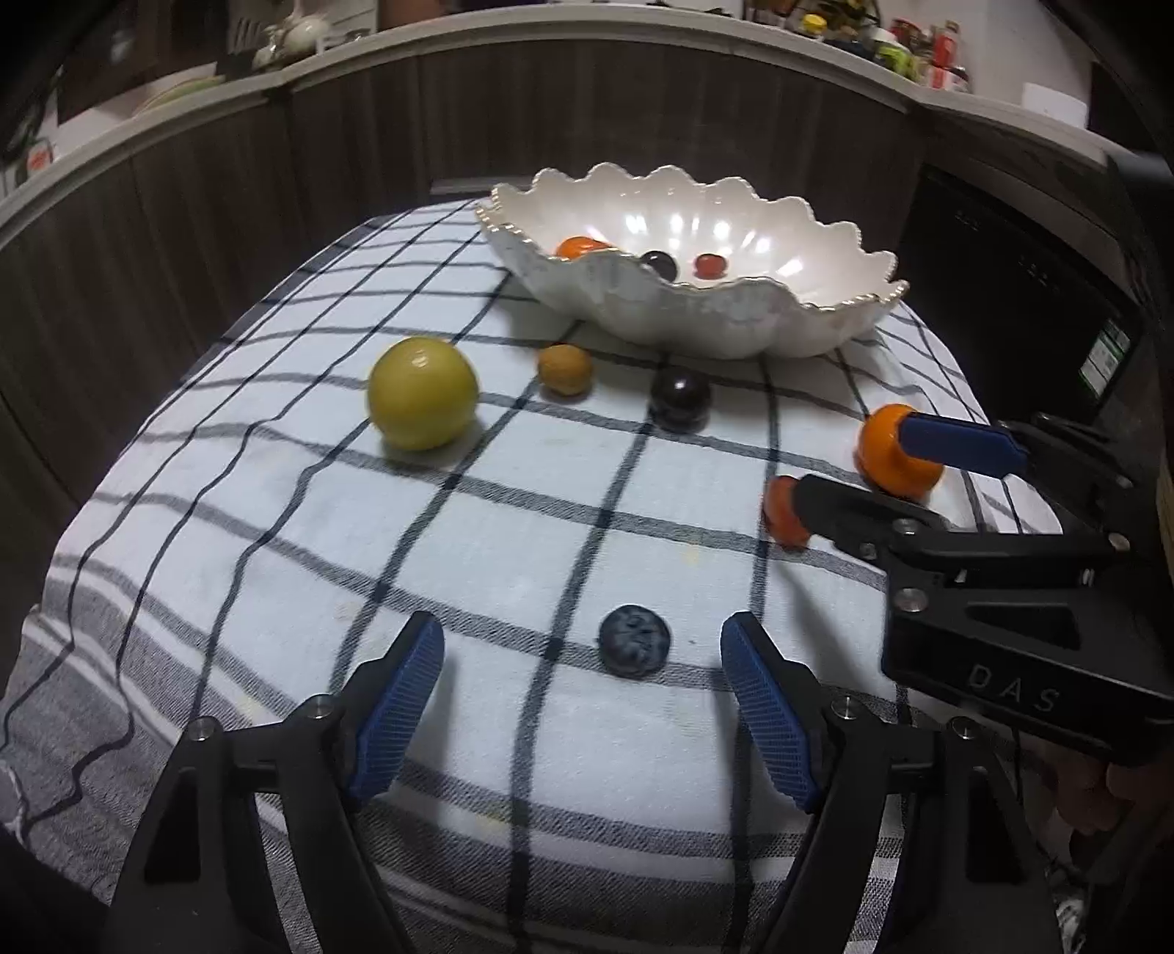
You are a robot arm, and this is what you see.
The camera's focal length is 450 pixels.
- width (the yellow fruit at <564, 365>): 0.025 m.
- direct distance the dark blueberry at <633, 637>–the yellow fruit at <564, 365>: 0.126 m.
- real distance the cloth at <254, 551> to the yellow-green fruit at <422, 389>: 0.097 m.
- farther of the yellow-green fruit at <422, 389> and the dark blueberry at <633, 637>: The yellow-green fruit.
